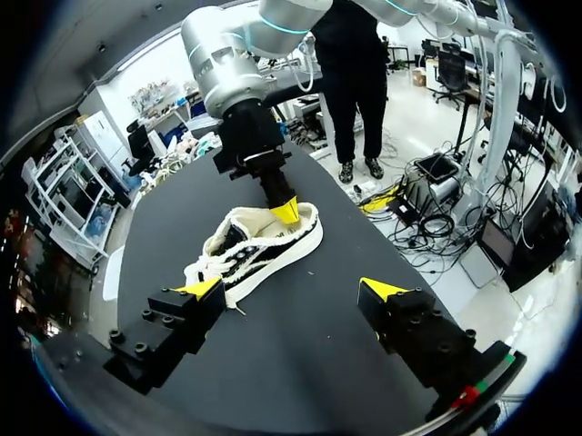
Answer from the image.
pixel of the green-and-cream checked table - No green-and-cream checked table in view
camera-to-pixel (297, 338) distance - 23.1 cm
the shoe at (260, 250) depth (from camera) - 25.2 cm
